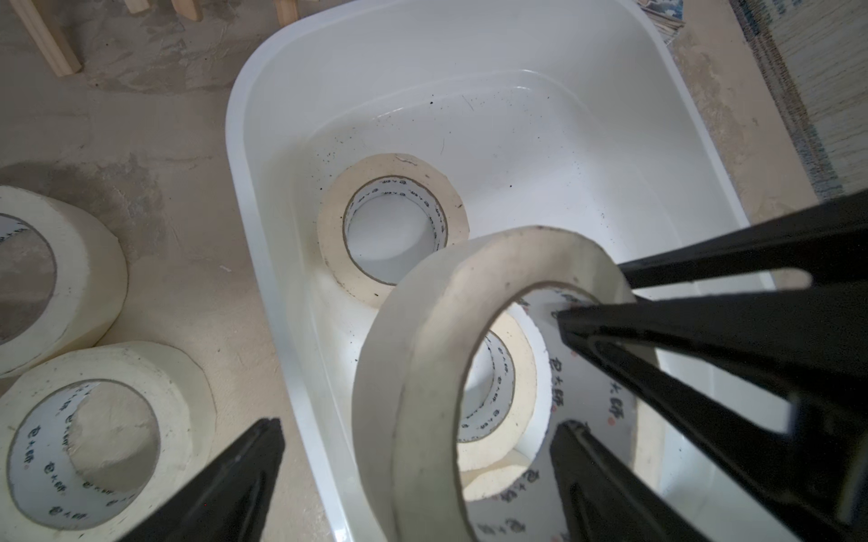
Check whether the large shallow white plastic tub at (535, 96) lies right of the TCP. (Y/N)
Y

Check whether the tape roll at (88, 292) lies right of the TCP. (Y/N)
N

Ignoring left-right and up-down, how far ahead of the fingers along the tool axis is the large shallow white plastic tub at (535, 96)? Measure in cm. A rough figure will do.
27

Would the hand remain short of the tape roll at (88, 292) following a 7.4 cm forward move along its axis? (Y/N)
Y

